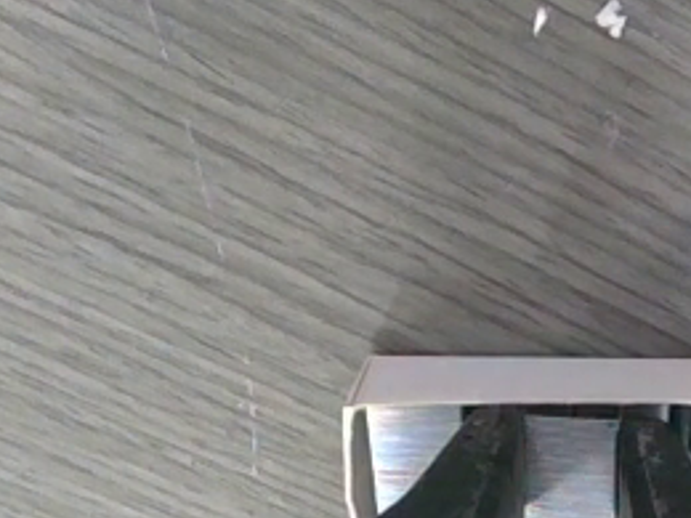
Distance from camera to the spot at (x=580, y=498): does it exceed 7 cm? Yes.
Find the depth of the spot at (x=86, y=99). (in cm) It's about 14.9 cm away.
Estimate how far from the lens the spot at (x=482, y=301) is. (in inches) 5.9 in or so.
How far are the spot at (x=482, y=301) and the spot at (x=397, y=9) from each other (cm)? It comes to 3.9 cm.
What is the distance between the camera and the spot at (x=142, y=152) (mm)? Roughly 151 mm.
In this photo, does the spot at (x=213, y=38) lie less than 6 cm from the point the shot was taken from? No.
